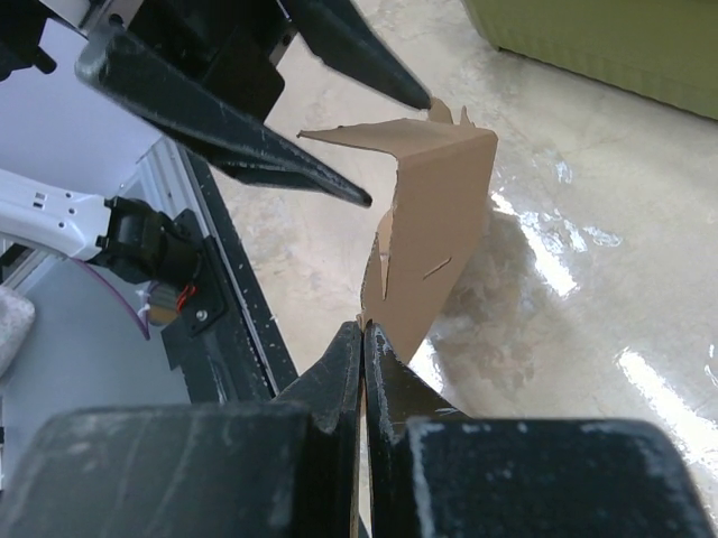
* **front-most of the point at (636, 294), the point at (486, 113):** the point at (636, 294)
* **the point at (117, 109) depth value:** 27.5 inches
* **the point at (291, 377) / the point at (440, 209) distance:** 13.4 inches
